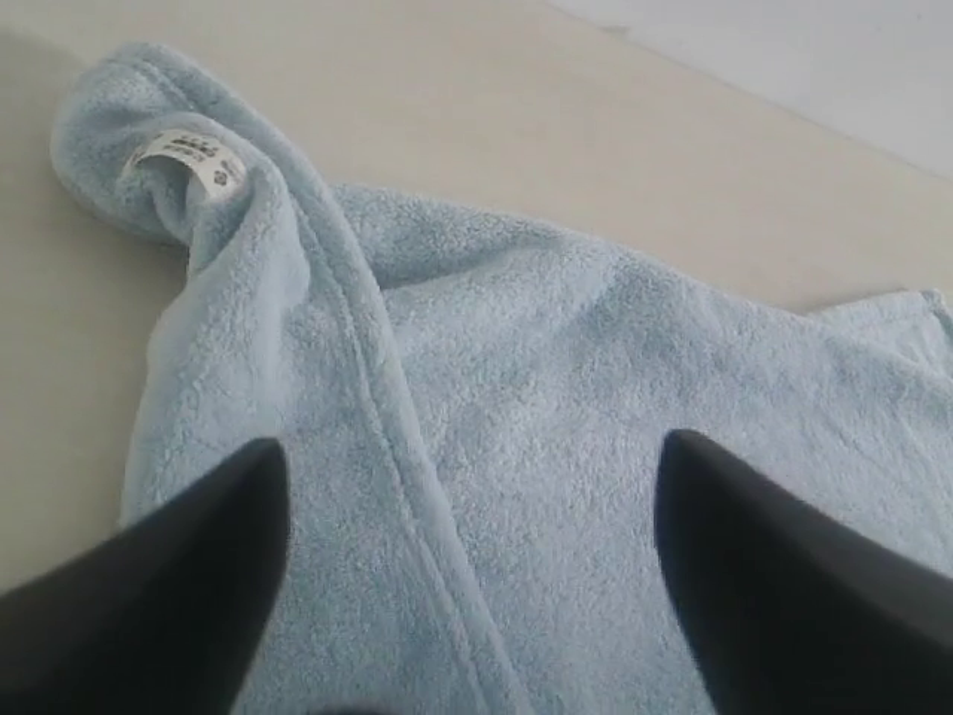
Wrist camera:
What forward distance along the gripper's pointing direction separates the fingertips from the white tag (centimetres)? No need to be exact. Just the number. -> 20
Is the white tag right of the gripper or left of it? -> left
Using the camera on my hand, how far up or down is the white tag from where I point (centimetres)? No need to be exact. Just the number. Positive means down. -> -3
